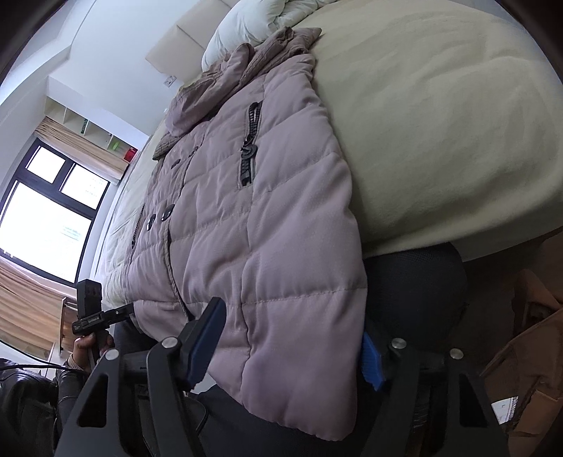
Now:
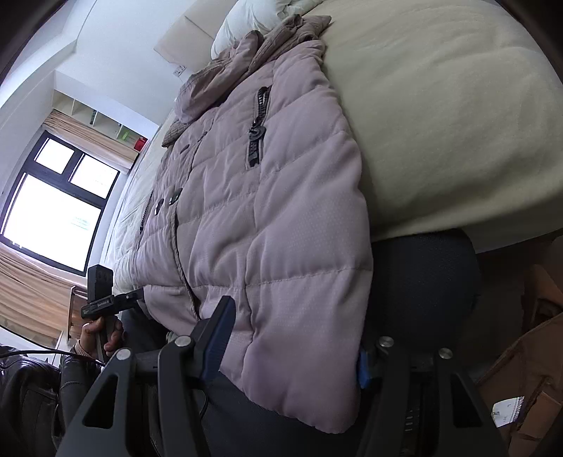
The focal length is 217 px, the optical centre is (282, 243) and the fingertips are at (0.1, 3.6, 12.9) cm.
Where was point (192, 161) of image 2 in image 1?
[184, 177]
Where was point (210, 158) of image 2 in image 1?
[202, 175]
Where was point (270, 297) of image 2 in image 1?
[266, 315]
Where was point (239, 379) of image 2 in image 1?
[238, 393]
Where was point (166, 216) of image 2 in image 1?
[158, 232]
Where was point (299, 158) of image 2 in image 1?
[291, 179]
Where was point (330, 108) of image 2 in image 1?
[321, 128]
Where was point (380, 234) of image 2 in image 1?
[370, 251]
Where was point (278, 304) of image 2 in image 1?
[275, 322]
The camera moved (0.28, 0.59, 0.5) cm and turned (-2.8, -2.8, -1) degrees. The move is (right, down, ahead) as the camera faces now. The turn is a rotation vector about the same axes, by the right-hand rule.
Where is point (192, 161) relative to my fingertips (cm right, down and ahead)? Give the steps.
Match in image 1: (184, 177)
Lens distortion: too large to triangulate
Estimated depth ≈ 26.7 cm
Right of the camera ≈ -12.5 cm
Down from the camera ≈ -11.4 cm
From the fingertips = (right, down, depth) − fingertips = (-12.5, -11.4, 26.7) − (0.1, 3.6, 12.9) = (-12.6, -15.0, 13.8) cm
Would closing now pinch that exact spot? no
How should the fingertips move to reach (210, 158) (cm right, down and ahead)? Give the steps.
Match in image 1: (202, 175)
Lens distortion: small
With the camera's turn undone = (202, 175) rotated by (2.8, 2.8, 1) degrees = (214, 163)
Disparity in y = 163 − 158 = 5 px, too small to triangulate
Estimated depth ≈ 23.4 cm
Right of the camera ≈ -8.6 cm
Down from the camera ≈ -10.2 cm
From the fingertips = (right, down, depth) − fingertips = (-8.6, -10.2, 23.4) − (0.1, 3.6, 12.9) = (-8.7, -13.8, 10.5) cm
Would closing now pinch that exact spot? no
